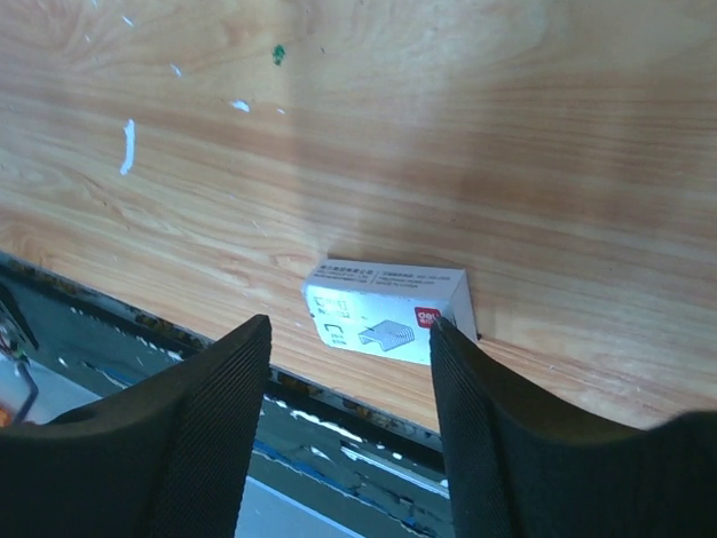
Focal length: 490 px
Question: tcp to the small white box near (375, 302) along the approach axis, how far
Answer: 1.0 cm

